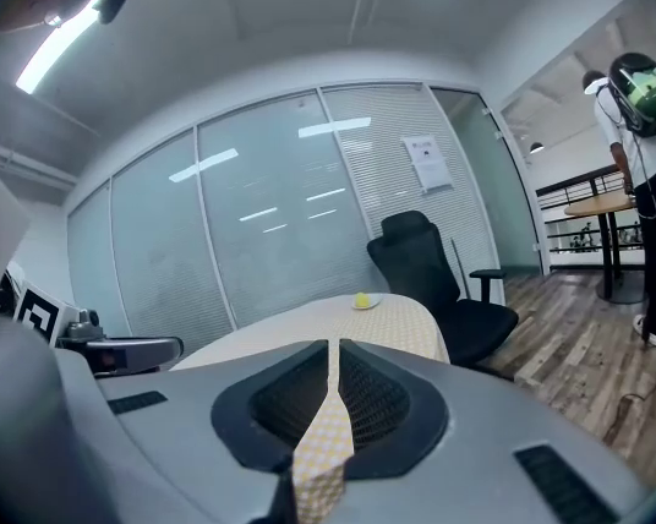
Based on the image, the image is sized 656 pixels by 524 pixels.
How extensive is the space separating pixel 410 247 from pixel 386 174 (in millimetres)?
586

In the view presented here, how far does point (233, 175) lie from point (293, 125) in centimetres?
59.8

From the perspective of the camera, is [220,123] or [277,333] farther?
[220,123]

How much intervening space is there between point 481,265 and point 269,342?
1.676 m

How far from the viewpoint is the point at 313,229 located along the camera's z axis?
1.226 metres

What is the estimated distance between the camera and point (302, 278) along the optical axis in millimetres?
1225

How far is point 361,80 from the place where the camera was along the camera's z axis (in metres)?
1.211

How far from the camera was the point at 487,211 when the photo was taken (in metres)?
1.491

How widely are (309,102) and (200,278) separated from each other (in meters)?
1.611

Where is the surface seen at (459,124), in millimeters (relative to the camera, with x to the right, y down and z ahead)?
(1456, -1511, 1466)

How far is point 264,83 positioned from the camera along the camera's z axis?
117.0 cm

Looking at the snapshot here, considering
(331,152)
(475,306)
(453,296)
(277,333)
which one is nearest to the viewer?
(277,333)

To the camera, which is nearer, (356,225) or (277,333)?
(277,333)

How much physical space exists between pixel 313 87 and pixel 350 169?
848 mm

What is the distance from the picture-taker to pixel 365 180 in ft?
4.071

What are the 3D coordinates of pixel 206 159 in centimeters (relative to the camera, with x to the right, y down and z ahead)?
(-94.7, -77.4, 116.6)

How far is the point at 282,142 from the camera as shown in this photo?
1204 millimetres

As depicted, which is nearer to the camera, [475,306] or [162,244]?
[475,306]

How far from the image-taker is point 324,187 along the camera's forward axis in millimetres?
1227

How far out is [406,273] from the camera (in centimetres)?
108.8

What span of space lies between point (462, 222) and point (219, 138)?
2067 mm

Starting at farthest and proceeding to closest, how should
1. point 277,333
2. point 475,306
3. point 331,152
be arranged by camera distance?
1. point 331,152
2. point 475,306
3. point 277,333

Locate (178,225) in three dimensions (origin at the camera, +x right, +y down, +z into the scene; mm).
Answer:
(-1120, -254, 1154)
